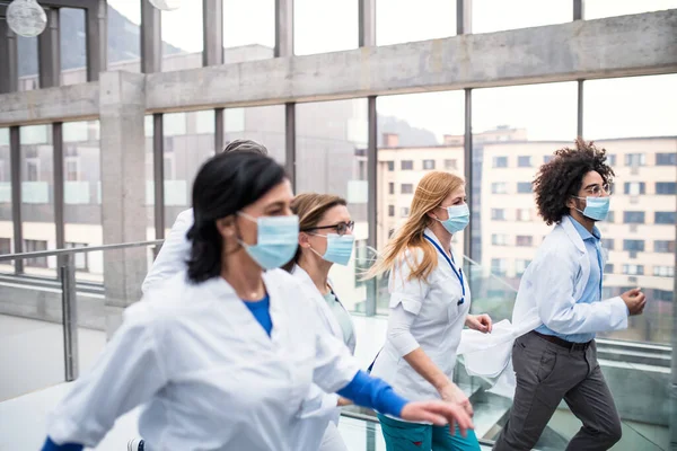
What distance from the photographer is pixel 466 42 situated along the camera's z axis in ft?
21.2

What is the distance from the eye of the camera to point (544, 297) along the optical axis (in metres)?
2.54

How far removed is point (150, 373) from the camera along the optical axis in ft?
4.15

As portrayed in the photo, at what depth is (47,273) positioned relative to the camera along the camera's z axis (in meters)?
4.64

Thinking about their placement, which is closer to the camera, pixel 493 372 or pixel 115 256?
pixel 493 372

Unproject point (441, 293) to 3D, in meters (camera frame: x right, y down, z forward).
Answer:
(0.40, 0.26, 2.30)

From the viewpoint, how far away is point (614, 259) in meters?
6.34

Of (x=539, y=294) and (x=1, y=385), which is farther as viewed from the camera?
(x=1, y=385)

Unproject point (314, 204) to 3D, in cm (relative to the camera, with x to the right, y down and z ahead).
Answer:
(-9, -8, 222)

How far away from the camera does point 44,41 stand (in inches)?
425

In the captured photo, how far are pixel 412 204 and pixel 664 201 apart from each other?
4579 mm

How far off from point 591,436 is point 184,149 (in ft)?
25.6

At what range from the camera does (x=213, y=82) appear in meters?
8.17

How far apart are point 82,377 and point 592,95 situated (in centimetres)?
622

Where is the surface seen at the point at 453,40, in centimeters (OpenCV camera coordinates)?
(125, -203, 655)

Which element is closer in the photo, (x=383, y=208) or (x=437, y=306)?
(x=437, y=306)

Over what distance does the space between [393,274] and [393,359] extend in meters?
0.33

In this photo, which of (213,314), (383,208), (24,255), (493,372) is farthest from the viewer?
(383,208)

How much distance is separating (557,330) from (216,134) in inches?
280

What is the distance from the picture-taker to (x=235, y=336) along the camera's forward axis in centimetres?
131

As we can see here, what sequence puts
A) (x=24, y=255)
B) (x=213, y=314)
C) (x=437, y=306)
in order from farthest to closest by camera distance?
(x=24, y=255) > (x=437, y=306) > (x=213, y=314)

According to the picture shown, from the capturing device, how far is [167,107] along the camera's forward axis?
341 inches

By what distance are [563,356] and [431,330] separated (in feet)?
2.26
